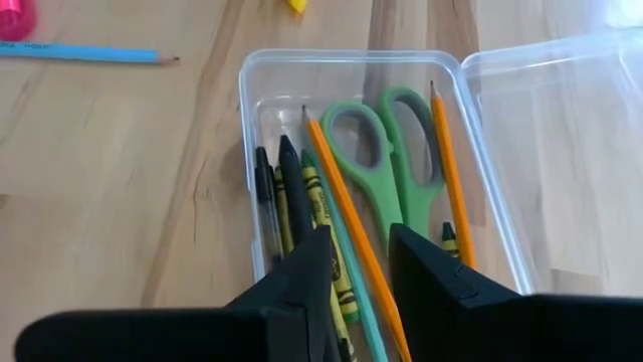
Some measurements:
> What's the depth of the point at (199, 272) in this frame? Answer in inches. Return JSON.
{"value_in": 6.3}
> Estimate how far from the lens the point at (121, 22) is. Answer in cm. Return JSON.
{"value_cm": 19.3}
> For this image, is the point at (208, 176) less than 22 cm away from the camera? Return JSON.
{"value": true}
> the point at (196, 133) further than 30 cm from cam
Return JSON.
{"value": false}
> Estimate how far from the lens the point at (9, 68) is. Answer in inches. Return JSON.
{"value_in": 6.7}
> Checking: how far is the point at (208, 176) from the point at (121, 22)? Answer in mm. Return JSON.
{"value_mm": 111}
